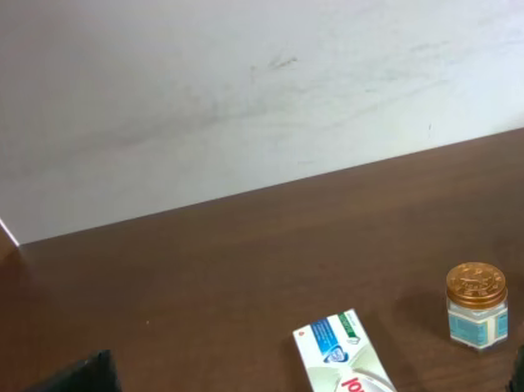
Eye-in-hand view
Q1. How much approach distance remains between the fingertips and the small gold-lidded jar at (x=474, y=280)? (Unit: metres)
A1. 0.162

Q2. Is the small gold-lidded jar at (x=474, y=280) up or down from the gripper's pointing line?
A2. down

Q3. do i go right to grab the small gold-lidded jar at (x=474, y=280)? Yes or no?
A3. yes

